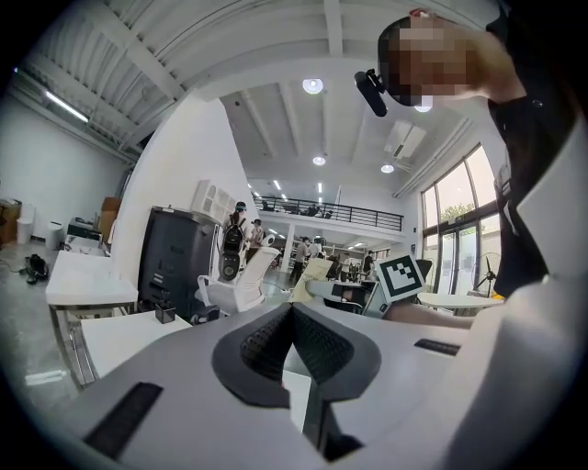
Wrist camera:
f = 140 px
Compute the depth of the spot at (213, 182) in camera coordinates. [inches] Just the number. 96.9
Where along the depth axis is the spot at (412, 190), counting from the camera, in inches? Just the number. 184.0
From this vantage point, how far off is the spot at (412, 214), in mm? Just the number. 4589
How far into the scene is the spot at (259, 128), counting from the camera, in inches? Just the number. 197.7
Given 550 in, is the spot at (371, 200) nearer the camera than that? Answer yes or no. Yes.
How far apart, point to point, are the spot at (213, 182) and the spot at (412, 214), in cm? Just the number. 682.6
